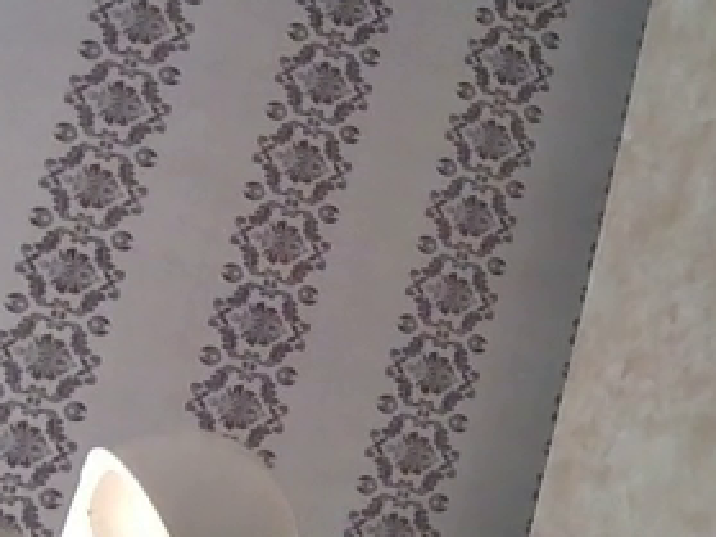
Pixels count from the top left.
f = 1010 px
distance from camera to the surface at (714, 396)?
53.8 cm.
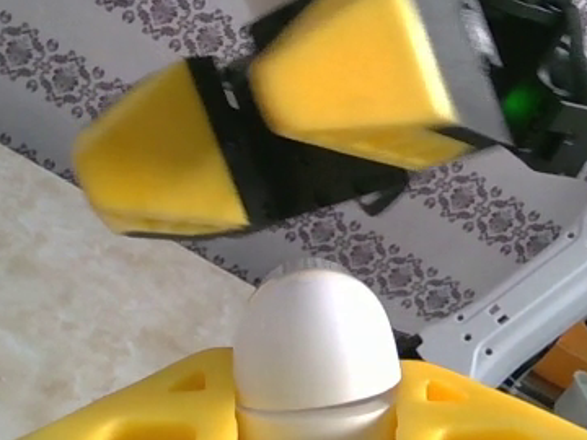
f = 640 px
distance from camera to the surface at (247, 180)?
21.5 cm.
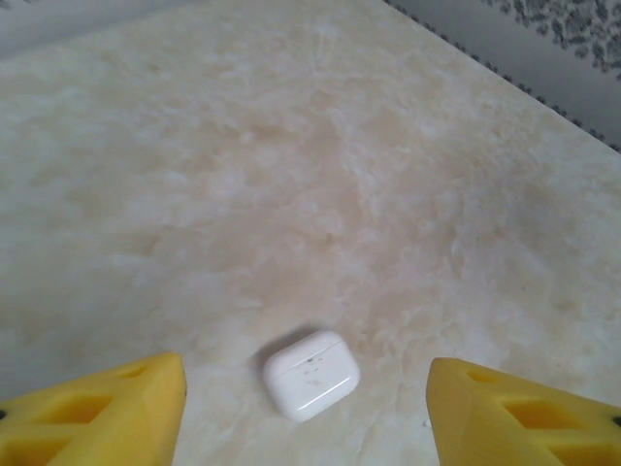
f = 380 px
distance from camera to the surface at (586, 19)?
48.1 cm.
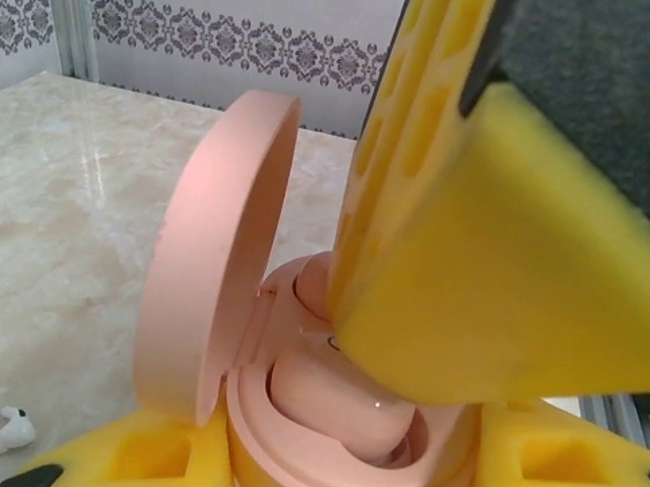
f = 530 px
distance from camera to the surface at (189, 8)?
73.2 cm.
